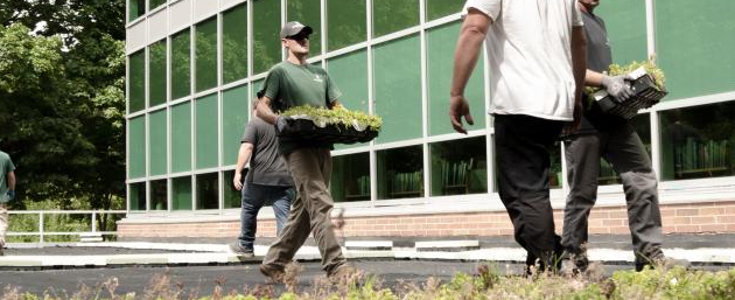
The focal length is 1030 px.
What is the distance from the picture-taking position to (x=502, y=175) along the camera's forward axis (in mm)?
5296

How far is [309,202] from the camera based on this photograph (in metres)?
7.22

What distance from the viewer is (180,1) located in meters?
22.8

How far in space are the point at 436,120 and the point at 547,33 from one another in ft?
29.8

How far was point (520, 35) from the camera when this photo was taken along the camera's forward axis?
5.27m

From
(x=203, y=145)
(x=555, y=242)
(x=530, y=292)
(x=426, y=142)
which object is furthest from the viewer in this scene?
(x=203, y=145)

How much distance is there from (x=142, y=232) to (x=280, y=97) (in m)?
16.8

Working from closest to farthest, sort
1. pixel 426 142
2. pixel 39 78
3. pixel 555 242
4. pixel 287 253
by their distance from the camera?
pixel 555 242, pixel 287 253, pixel 426 142, pixel 39 78

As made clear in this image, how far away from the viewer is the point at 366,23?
1614cm

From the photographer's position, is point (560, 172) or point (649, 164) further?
point (560, 172)

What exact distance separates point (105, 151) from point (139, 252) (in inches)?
797

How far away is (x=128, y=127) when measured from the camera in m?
25.6

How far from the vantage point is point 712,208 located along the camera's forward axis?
10.2 metres

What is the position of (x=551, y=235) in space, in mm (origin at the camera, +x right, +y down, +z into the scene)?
(957, 443, 5271)

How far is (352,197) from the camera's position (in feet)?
54.2

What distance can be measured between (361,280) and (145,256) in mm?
8249

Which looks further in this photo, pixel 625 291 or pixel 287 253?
pixel 287 253

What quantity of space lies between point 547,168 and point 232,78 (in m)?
15.3

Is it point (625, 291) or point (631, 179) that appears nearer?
point (625, 291)

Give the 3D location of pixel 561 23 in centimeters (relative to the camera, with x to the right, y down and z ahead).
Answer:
(103, -67, 538)

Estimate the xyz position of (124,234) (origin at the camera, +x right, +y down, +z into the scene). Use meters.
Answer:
(-5.65, 1.98, 24.59)

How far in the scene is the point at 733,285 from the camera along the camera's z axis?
433 centimetres

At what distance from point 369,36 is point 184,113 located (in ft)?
24.4
